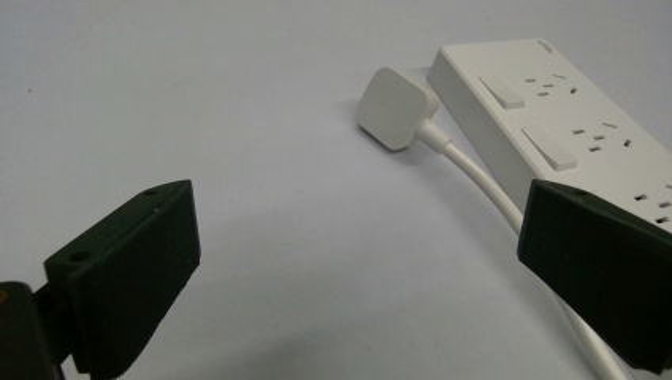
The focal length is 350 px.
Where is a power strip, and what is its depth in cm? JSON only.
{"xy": [549, 130], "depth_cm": 18.2}
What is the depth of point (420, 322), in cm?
14.2
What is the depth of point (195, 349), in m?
0.127
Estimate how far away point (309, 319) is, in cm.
13.8
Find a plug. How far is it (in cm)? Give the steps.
Position in the image: (398, 106)
Endpoints: (365, 92), (448, 142)
Span in the image = sqrt((448 - 365)^2 + (142 - 92)^2) = 97 px
Physical span ≈ 5.2 cm
Distance from the camera = focal length * physical span / span in the image = 350 * 5.2 / 97 = 18.8 cm
